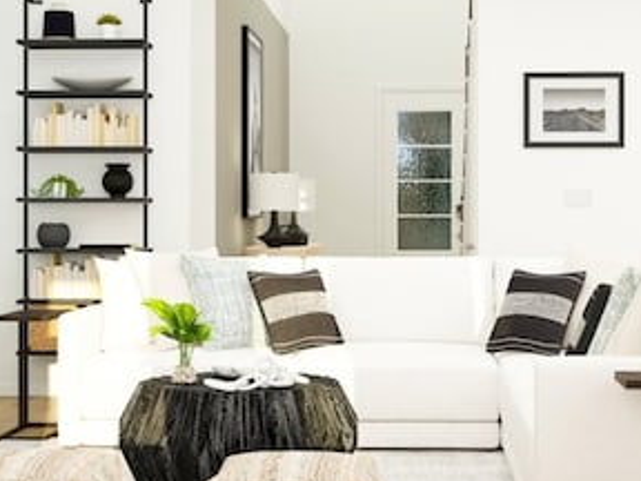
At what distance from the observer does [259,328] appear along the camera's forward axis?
18.5 ft

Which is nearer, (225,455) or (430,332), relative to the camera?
(225,455)

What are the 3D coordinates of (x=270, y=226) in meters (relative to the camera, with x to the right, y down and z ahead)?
(-0.41, -0.12, 9.94)

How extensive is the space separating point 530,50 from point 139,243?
257 centimetres

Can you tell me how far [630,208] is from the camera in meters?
7.09

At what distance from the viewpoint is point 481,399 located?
511cm

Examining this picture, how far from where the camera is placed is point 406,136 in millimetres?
11848

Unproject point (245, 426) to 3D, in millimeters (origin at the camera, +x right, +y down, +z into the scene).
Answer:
(-252, 630, 4141)

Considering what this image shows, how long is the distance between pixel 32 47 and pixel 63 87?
287mm

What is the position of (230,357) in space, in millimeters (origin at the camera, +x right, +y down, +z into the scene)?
(-392, 510, 5321)

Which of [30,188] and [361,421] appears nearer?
[361,421]

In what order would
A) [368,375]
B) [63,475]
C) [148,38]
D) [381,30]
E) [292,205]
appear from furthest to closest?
[381,30] > [292,205] > [148,38] > [368,375] > [63,475]

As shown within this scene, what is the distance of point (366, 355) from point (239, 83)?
4261 mm

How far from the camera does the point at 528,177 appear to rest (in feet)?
23.4

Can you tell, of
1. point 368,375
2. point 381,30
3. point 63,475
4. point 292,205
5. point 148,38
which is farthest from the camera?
point 381,30

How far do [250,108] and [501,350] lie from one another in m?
4.60

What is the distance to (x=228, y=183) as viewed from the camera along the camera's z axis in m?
8.65

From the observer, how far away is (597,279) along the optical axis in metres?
5.35

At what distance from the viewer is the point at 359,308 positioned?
5809 mm

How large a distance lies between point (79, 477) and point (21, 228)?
3.86 metres

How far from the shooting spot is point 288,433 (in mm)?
4143

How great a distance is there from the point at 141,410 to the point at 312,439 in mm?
613

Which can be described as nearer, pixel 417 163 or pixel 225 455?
pixel 225 455
